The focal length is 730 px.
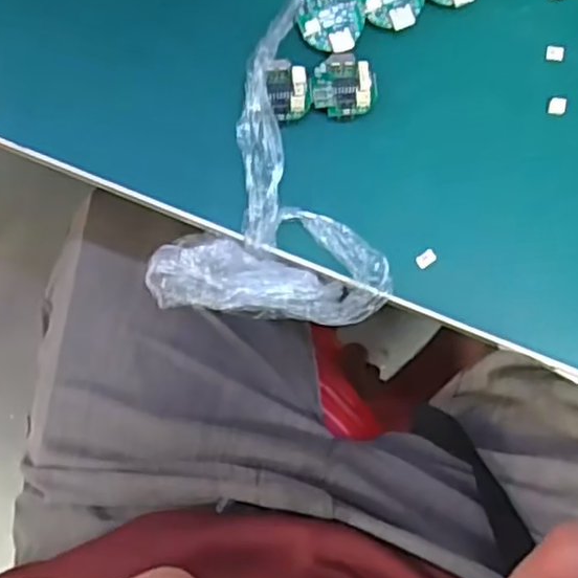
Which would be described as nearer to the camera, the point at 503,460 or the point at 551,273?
the point at 551,273

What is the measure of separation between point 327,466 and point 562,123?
0.226 meters

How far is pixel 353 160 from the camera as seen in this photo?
27.3cm

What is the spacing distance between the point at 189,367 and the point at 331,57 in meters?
0.212

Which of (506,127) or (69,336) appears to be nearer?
(506,127)

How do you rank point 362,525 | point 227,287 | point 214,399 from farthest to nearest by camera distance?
point 214,399 → point 362,525 → point 227,287

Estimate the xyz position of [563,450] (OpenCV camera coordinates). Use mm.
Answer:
(163, 96, 435)

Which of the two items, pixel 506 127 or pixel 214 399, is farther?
pixel 214 399

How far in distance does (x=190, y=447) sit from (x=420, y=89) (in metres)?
0.235

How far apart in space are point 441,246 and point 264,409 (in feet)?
0.653

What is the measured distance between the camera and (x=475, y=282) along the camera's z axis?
27.2 centimetres

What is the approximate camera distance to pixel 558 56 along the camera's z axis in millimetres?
273

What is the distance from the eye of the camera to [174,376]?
41.4 cm

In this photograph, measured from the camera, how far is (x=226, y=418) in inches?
16.85

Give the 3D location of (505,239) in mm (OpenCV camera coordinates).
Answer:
(81, -19, 274)

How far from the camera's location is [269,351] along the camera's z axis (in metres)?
0.453

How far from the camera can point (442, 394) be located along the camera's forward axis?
0.513 metres

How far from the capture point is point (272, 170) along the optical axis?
0.261m

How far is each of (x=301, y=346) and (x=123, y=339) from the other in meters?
0.115

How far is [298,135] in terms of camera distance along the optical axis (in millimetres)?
271

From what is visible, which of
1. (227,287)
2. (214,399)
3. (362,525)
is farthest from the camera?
(214,399)

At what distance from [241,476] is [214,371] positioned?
0.220 feet

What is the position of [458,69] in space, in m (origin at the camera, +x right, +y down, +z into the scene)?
(0.064, -0.083, 0.275)
